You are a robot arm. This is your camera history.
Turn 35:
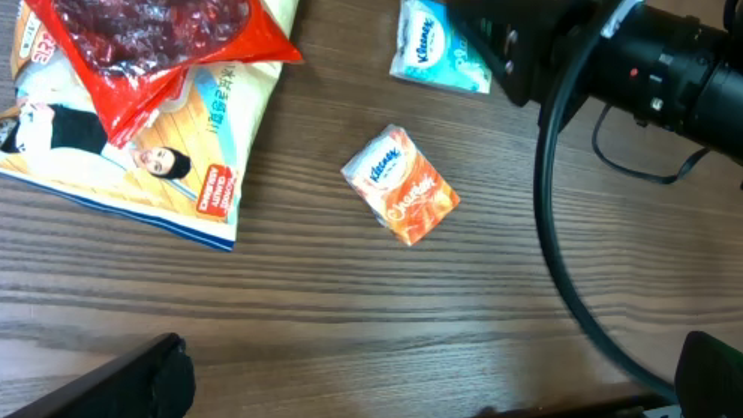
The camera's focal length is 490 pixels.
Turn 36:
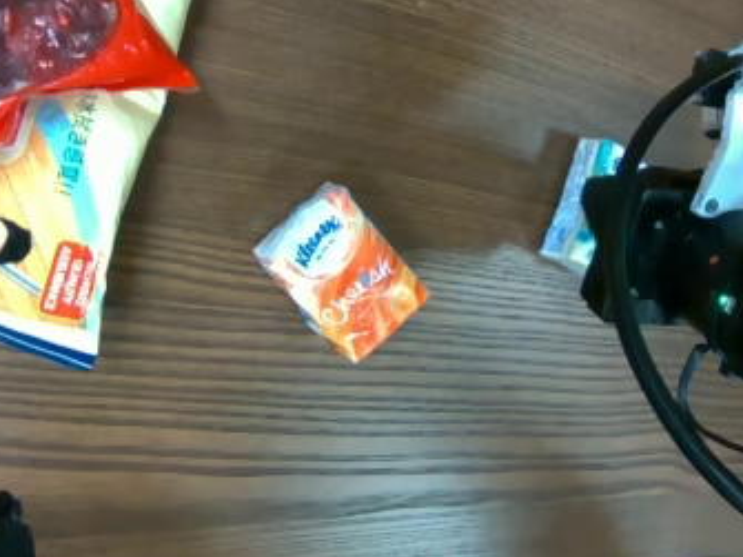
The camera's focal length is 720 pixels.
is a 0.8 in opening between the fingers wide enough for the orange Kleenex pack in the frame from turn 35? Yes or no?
No.
